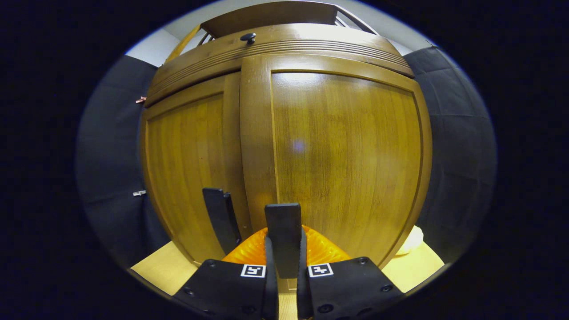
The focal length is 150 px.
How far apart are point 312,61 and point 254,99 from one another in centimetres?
8.8

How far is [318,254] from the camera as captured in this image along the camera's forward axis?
83mm

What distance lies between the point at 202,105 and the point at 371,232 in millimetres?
332

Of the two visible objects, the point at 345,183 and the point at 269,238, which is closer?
the point at 269,238

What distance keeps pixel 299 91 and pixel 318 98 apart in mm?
22

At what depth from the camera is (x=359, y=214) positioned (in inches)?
6.43

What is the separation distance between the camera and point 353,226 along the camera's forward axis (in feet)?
0.549

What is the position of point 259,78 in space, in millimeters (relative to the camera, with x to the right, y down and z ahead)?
(-29, -107, 130)

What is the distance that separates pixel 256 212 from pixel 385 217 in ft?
0.611

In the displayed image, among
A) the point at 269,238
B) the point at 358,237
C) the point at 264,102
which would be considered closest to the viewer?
the point at 269,238

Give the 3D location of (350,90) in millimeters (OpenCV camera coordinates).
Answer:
(76, -97, 135)

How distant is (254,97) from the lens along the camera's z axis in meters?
0.134

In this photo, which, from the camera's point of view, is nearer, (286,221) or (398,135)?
(286,221)

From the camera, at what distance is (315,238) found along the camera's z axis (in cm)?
10.9

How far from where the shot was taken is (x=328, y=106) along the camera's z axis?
0.141m

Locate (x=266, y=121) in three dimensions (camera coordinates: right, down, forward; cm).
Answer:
(-1.9, -4.9, 13.8)

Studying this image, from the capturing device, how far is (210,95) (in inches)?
6.31

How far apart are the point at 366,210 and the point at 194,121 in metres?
0.280

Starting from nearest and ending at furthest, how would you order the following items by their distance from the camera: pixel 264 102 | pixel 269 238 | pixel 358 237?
pixel 269 238 < pixel 264 102 < pixel 358 237

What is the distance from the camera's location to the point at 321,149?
151mm

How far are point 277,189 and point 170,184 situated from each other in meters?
0.198

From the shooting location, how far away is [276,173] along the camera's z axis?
151mm

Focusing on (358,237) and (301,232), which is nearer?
(301,232)
